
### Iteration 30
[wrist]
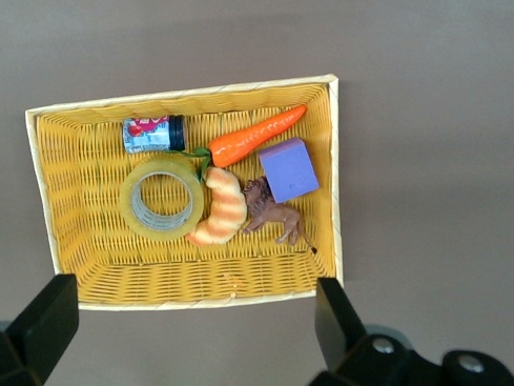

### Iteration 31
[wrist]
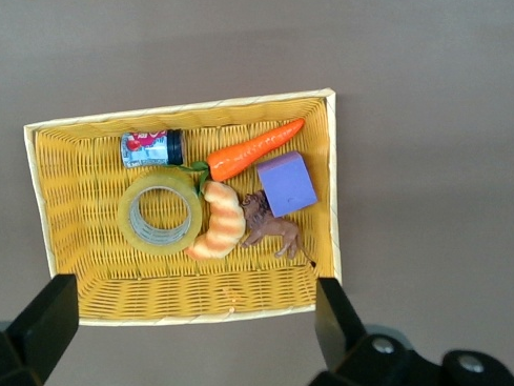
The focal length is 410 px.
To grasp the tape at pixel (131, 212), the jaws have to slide left.
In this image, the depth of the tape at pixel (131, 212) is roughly 54 cm.
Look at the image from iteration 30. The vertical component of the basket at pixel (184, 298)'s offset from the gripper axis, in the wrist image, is 20 cm down.
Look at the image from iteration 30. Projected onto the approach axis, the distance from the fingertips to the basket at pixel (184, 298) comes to 37 cm.
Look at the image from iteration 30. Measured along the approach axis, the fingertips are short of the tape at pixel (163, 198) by 42 cm.
